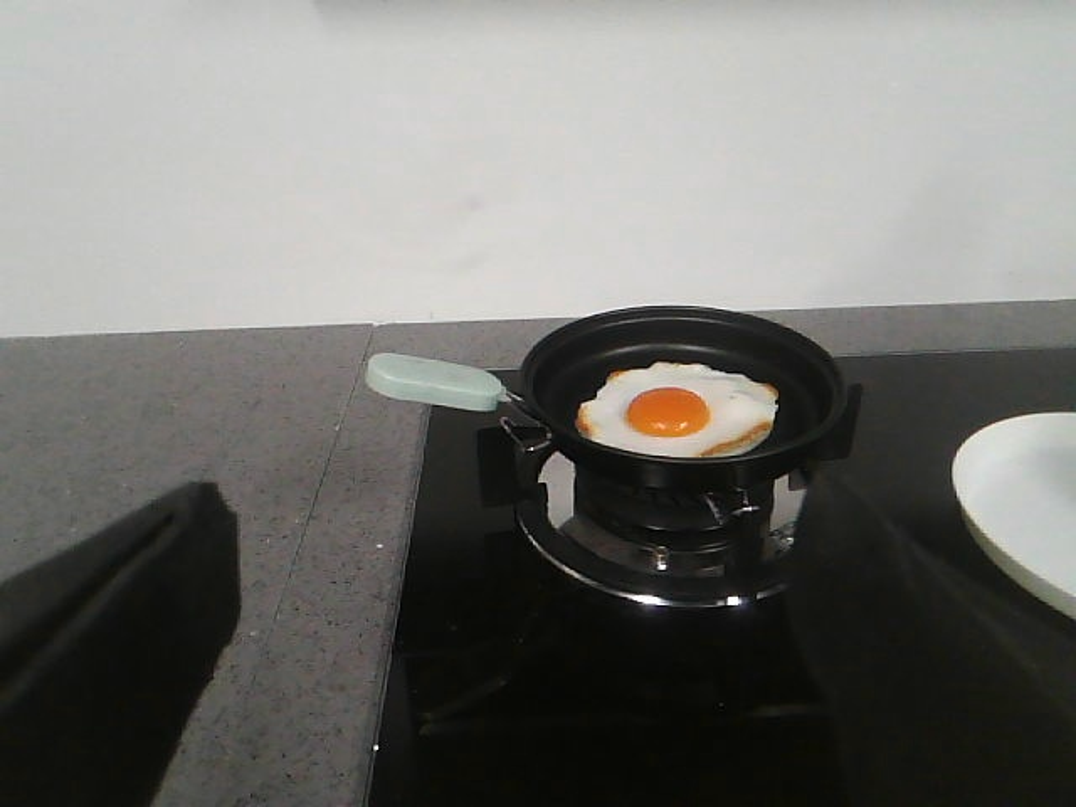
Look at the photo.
**Question:** What's the biggest dimension of the pan handle @ (400, 377)? I need it in m.
**Answer:** 0.068 meters

**Question:** What's the z-distance of the egg from the camera? I need it in m.
**Answer:** 0.421 meters

**Question:** Given the frying pan and the pan handle @ (400, 377), return the one farther from the camera.
**Answer:** the frying pan

